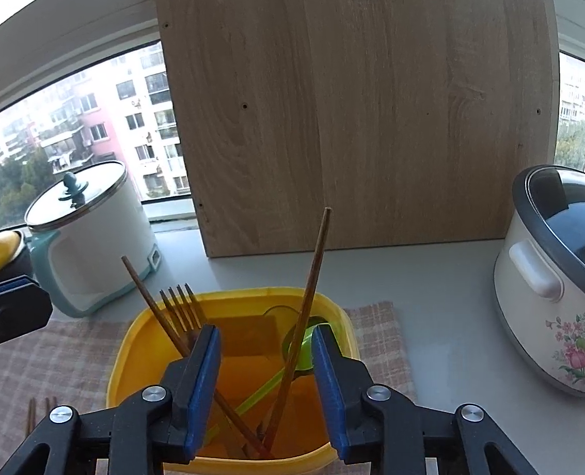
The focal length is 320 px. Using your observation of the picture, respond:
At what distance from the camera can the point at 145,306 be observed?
1.260ft

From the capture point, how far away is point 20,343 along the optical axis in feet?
1.069

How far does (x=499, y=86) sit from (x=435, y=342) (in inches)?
13.05

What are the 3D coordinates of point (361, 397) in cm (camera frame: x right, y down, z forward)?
(2.0, 4.3, 7.7)

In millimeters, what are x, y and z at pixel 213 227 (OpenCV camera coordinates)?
(-108, -14, 426)

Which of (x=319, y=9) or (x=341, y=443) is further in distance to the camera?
(x=319, y=9)

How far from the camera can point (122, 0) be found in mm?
284

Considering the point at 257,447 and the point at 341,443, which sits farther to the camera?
the point at 257,447

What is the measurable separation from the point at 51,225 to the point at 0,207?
494 millimetres

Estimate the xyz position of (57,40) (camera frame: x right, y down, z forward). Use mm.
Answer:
(-331, -296, 298)

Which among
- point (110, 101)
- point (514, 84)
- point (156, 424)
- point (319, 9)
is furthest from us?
point (110, 101)

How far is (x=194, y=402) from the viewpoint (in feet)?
0.239

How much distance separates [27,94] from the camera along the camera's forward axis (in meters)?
0.373

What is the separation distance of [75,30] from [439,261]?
0.608 m

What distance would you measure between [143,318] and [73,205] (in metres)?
0.230

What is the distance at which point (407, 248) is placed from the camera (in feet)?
1.419

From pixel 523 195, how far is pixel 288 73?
0.284 m

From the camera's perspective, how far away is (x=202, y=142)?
369mm

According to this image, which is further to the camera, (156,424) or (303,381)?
(303,381)

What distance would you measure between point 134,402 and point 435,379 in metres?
0.295

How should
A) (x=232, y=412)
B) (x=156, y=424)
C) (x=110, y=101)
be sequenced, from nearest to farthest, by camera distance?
1. (x=156, y=424)
2. (x=232, y=412)
3. (x=110, y=101)

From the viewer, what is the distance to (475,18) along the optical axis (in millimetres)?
277

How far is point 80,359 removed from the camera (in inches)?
12.23
